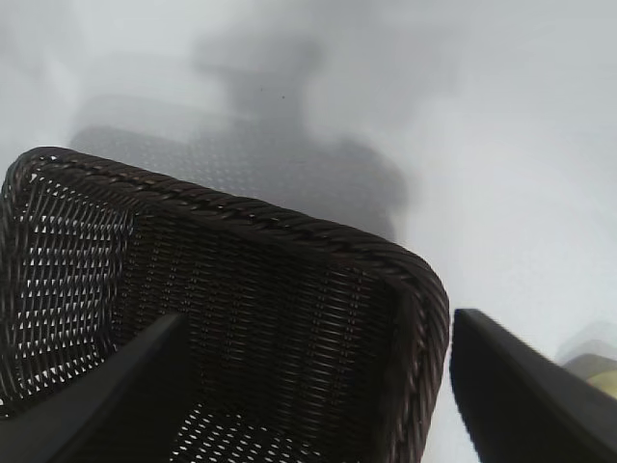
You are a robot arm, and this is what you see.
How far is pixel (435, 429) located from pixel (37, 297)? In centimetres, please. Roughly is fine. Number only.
29
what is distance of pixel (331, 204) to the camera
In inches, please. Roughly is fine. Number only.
13
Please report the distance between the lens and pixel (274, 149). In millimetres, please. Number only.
353
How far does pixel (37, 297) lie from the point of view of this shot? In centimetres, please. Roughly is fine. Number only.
34
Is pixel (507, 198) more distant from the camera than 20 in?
no
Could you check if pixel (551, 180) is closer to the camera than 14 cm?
no
